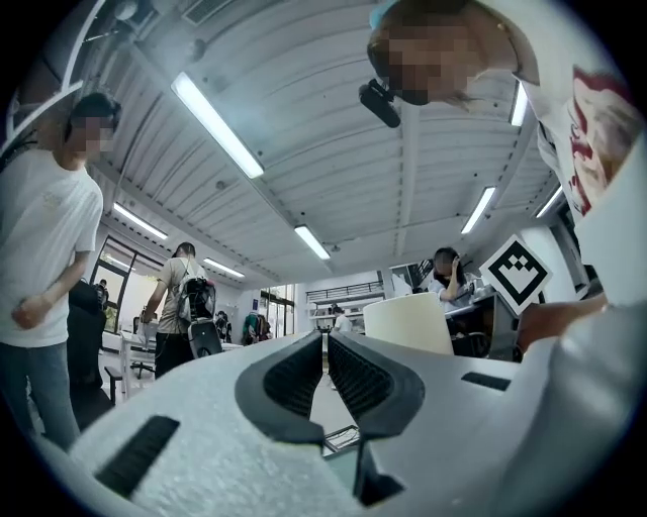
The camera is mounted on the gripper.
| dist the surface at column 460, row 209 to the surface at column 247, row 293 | 7.18 m |
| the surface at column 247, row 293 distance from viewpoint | 5.63 m |
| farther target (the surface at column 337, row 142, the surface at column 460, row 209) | the surface at column 460, row 209 |
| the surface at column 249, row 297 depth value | 5.67 m |
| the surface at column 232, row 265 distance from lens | 3.93 m |
